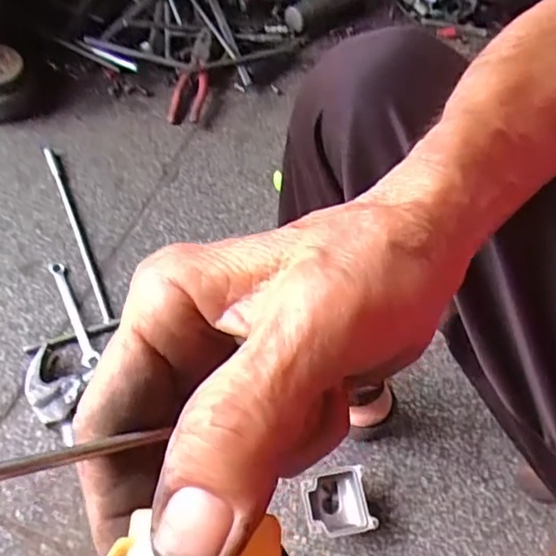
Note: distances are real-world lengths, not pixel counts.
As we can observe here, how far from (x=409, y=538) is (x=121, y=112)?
717mm

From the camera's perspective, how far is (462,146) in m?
0.20

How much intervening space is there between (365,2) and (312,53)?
0.18 meters

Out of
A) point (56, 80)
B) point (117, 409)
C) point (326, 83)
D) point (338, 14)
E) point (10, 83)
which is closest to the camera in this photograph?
point (117, 409)

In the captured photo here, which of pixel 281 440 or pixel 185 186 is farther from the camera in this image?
pixel 185 186

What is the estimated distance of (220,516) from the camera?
11.3cm

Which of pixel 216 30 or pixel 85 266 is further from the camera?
pixel 216 30

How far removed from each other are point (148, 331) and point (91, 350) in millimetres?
555

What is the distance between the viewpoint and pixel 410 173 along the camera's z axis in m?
0.18

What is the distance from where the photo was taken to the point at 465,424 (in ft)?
2.22

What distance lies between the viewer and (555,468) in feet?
1.15

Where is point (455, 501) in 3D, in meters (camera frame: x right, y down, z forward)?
(0.190, 0.239, 0.630)

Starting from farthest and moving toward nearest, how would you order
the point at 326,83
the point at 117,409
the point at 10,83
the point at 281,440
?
the point at 10,83 → the point at 326,83 → the point at 117,409 → the point at 281,440

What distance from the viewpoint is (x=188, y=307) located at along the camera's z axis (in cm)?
15.0

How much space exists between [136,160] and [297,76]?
1.064 ft

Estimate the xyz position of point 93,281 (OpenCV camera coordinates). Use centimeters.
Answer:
(-22.8, 0.4, 72.7)

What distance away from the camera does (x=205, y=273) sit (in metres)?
0.15

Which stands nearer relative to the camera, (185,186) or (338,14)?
(185,186)

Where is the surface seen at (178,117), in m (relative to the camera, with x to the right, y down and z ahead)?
(-0.152, -0.245, 0.900)

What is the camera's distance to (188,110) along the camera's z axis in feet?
3.00

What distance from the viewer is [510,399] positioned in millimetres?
341

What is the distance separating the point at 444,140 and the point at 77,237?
649 millimetres

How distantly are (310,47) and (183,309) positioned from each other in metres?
0.99
